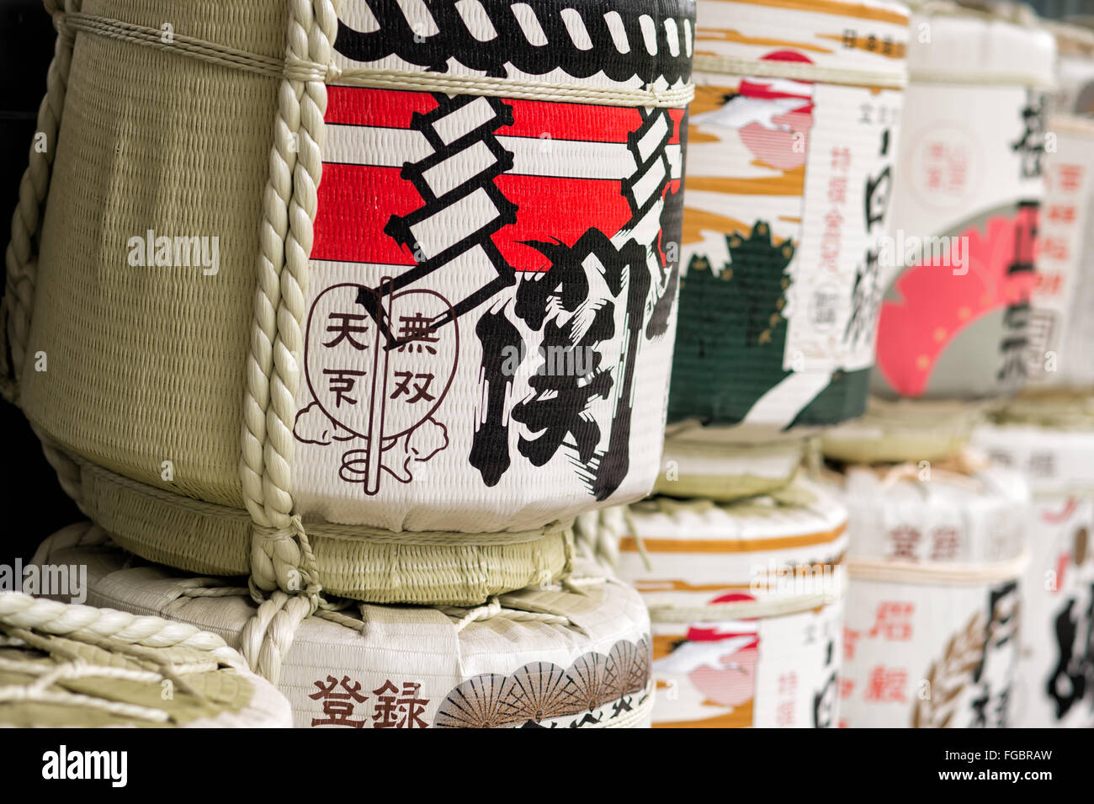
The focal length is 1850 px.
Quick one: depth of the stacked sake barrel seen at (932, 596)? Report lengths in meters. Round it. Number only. 3.3
